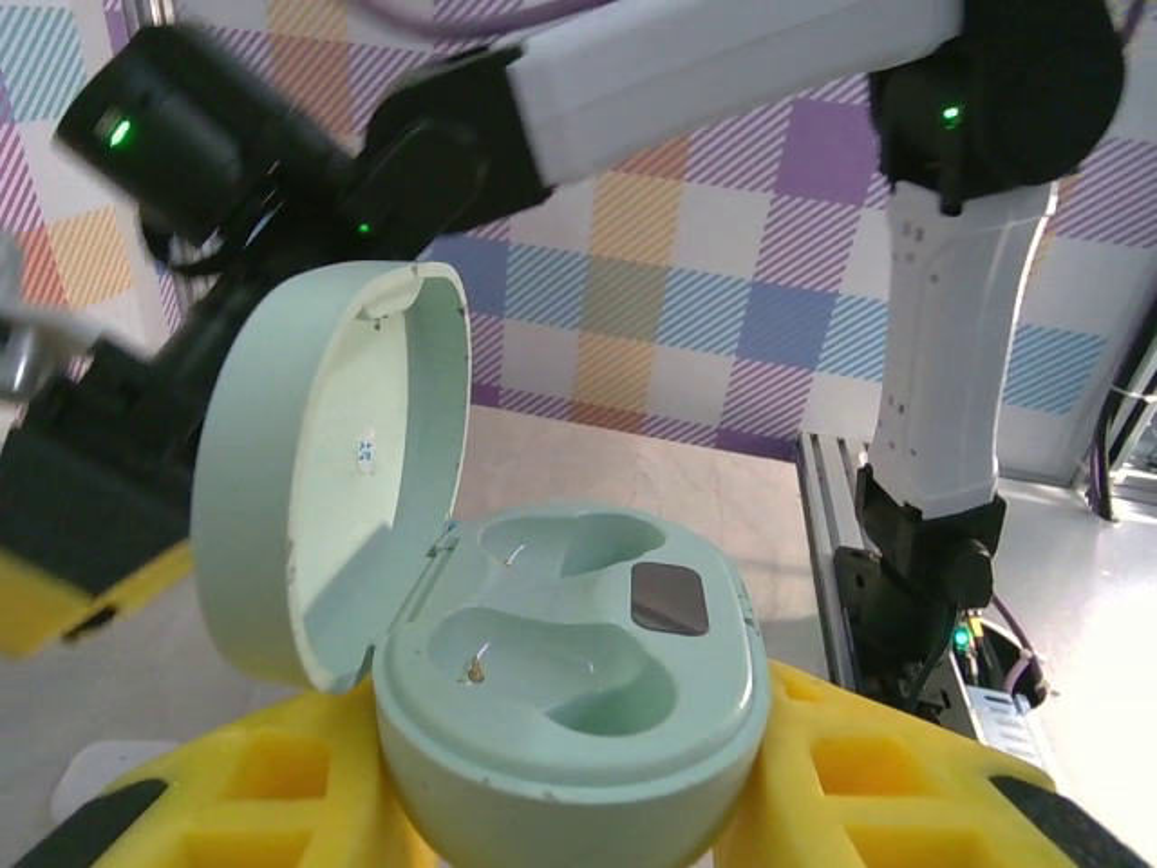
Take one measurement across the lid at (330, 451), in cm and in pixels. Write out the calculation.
Real span ≈ 4.2 cm
Endpoints: (292, 683), (362, 262)
Apparent span = √((362 − 292)² + (683 − 262)²) = 427 px
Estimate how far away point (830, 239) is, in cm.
70.4
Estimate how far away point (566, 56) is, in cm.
25.9
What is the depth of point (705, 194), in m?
0.707
